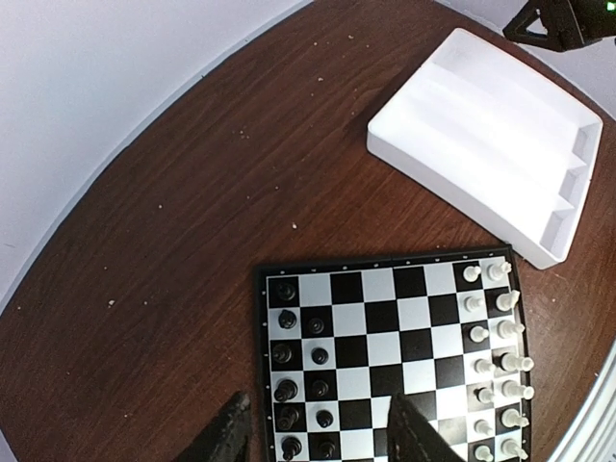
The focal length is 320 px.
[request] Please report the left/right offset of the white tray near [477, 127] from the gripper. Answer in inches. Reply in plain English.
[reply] The horizontal offset in the image from the tool tip to the white tray near [477, 127] is 8.3 inches to the right.
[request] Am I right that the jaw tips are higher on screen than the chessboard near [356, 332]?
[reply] No.
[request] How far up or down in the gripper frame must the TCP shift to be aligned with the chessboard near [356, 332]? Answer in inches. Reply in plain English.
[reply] In the gripper frame, the vertical correction needed to align with the chessboard near [356, 332] is 4.7 inches down.
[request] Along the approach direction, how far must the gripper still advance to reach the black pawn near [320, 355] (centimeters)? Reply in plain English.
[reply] The fingertips would draw level with the black pawn near [320, 355] after a forward move of 16.3 centimeters.
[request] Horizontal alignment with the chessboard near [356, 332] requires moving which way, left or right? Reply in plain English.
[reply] The chessboard near [356, 332] is positioned to the gripper's right.
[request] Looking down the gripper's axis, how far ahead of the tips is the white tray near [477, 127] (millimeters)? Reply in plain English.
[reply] Only counting the approach direction, the white tray near [477, 127] is forward of the fingertip plane by 346 millimeters.
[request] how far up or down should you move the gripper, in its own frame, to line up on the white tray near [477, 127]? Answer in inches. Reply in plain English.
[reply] The TCP, moving up or down in the gripper's own frame to center on the white tray near [477, 127], needs to go 2.7 inches up.
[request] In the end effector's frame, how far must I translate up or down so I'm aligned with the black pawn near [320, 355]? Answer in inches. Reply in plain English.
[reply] The gripper's vertical error to the black pawn near [320, 355], expressed in its own frame, is 5.4 inches down.
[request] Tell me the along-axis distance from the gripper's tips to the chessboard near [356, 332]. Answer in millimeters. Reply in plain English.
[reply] Along the tool axis, the chessboard near [356, 332] sits beyond the tool tip by 178 millimeters.
